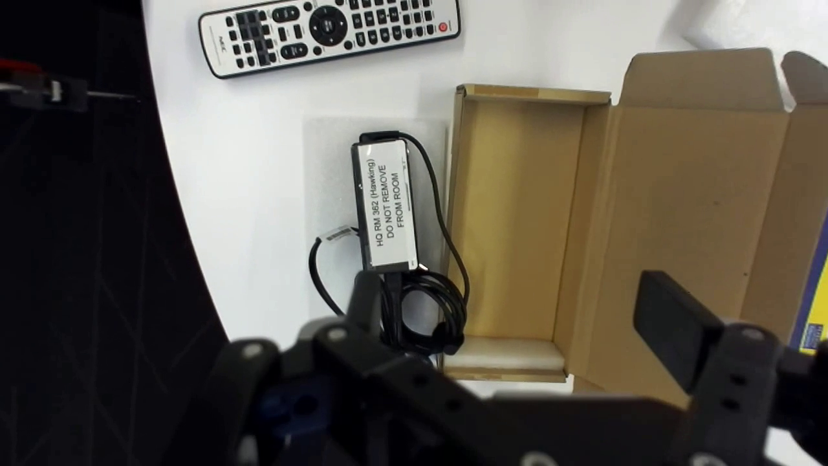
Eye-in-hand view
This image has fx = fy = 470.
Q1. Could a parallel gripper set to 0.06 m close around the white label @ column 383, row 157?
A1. Yep

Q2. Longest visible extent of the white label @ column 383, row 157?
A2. Approximately 0.102 m

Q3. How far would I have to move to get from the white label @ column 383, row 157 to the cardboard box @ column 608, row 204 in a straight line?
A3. Approximately 0.190 m

